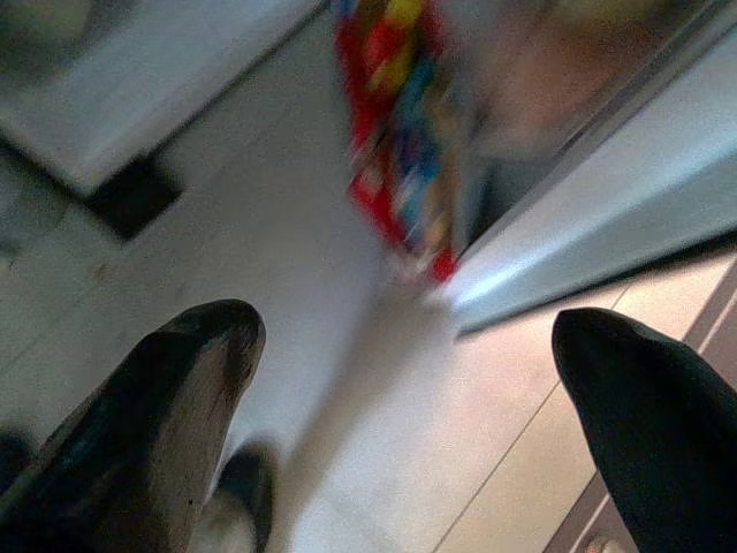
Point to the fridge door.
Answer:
[599,219]

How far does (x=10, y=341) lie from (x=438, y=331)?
23.47 inches

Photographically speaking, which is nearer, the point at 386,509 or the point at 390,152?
the point at 390,152

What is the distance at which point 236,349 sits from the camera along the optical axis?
3.55 inches

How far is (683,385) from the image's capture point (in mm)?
68

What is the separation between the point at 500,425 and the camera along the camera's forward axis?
0.670 meters

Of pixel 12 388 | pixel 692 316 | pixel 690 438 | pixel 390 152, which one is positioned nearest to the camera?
pixel 690 438

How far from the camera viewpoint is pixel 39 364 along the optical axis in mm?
636

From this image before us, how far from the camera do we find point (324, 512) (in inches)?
25.06

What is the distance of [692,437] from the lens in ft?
0.213

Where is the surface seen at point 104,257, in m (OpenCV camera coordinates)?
(-0.378, -0.020, 0.664)

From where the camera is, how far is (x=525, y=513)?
653mm

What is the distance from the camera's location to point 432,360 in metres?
0.680

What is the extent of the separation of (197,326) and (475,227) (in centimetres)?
36.8

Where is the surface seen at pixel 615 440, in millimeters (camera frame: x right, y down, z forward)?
(43, 30, 81)

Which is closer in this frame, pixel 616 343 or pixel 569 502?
pixel 616 343

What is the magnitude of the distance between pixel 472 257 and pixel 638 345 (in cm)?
37.8

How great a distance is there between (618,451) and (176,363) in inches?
2.94
